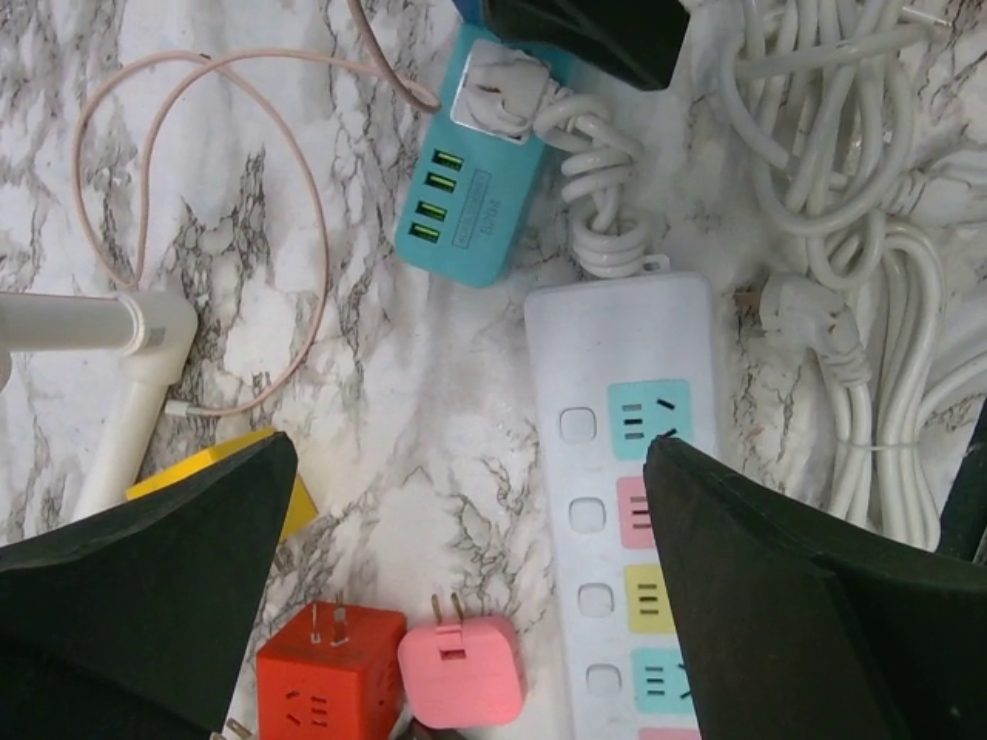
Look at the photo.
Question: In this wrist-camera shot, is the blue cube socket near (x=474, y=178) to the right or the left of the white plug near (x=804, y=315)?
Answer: left

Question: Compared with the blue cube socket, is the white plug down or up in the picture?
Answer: down

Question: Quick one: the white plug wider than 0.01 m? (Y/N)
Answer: Y

